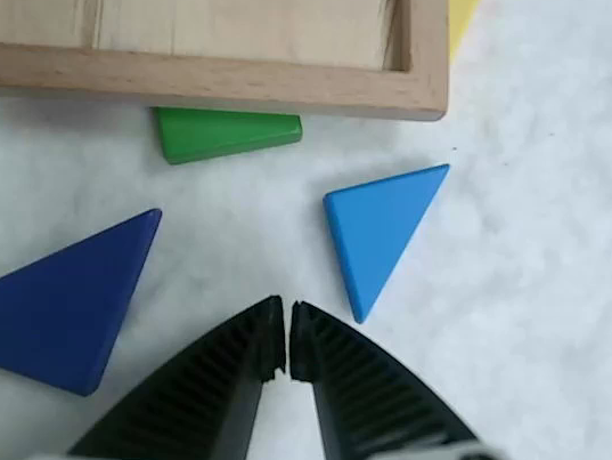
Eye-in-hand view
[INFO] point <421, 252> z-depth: 13.8 cm.
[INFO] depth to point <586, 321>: 14.1 cm.
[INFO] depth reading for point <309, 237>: 13.5 cm.
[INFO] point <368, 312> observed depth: 13.2 cm.
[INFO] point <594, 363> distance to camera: 14.0 cm.
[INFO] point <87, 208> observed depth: 13.2 cm.
